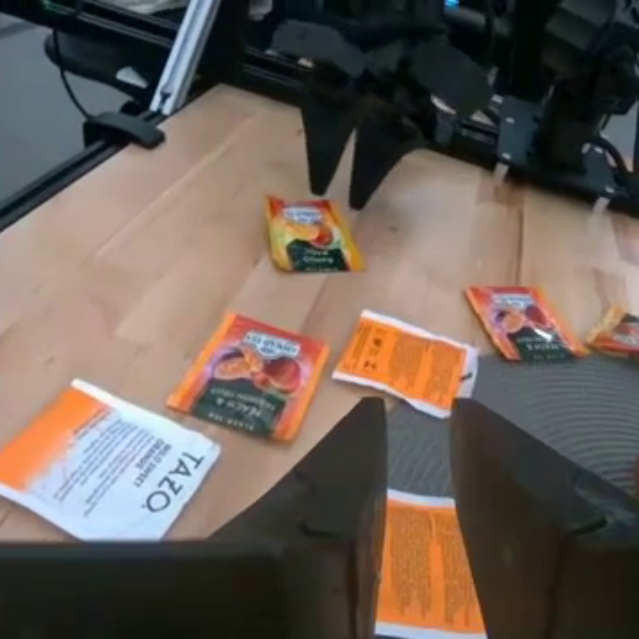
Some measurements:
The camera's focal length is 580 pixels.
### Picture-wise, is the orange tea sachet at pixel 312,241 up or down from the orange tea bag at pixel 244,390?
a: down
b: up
b: up

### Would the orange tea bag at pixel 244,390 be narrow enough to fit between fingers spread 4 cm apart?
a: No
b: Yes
a: No

